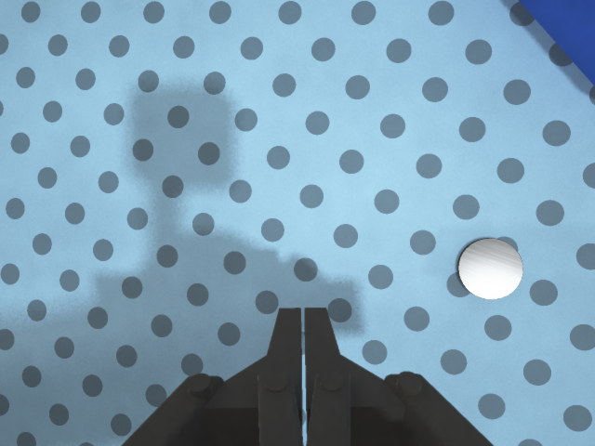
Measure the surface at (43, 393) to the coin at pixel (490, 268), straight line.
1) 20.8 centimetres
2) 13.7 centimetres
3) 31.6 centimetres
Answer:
1) 20.8 centimetres
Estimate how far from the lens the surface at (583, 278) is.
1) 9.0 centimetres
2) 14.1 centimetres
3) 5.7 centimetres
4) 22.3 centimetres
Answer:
2) 14.1 centimetres
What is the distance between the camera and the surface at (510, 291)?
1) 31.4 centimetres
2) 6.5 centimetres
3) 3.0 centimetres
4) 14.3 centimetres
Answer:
4) 14.3 centimetres
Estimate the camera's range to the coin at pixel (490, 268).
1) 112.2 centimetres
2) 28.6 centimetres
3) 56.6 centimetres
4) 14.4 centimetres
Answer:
4) 14.4 centimetres
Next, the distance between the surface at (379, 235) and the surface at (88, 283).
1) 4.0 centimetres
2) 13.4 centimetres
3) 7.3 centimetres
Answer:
2) 13.4 centimetres
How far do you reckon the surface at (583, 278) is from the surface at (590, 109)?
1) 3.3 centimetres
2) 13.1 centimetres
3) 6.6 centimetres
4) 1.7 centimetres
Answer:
3) 6.6 centimetres
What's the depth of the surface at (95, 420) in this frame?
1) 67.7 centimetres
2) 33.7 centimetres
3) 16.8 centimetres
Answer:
3) 16.8 centimetres
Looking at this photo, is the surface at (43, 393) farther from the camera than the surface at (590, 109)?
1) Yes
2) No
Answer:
1) Yes
